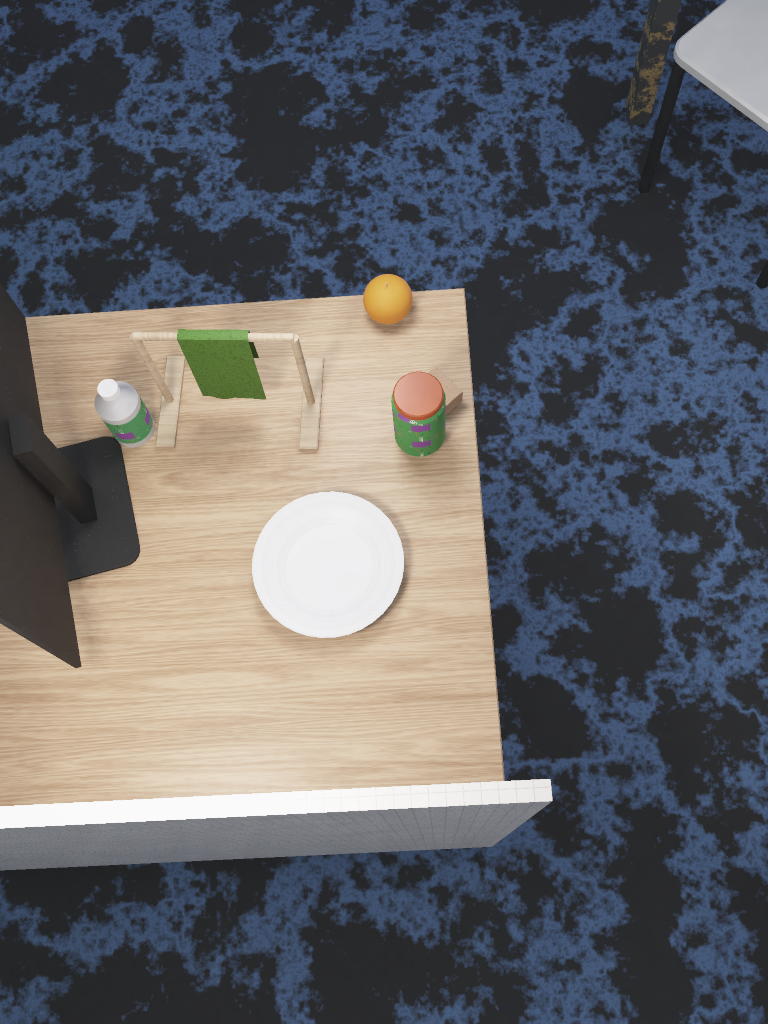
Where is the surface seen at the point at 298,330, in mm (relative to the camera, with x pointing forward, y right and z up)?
(1692, -140, 297)

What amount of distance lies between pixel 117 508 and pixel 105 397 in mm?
181

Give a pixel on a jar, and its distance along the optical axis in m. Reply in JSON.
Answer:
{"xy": [419, 413], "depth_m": 1.471}

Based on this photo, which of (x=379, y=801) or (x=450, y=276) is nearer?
(x=379, y=801)

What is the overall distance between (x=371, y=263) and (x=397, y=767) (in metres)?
1.471

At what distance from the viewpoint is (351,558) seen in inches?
61.03

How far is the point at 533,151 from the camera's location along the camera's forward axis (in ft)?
8.659

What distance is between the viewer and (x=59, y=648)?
1315mm

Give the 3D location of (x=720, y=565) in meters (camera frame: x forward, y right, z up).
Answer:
(2.246, 0.731, -0.116)

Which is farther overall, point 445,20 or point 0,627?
point 445,20

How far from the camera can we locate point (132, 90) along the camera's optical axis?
2.773 meters

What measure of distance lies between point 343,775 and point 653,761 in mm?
913

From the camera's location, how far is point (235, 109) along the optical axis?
107.62 inches

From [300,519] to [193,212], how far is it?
4.467 ft

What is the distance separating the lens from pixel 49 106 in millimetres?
2769

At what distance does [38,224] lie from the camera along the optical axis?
2.641 metres

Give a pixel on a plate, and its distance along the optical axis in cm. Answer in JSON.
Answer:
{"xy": [328, 564], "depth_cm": 154.9}

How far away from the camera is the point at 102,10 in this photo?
2.874m
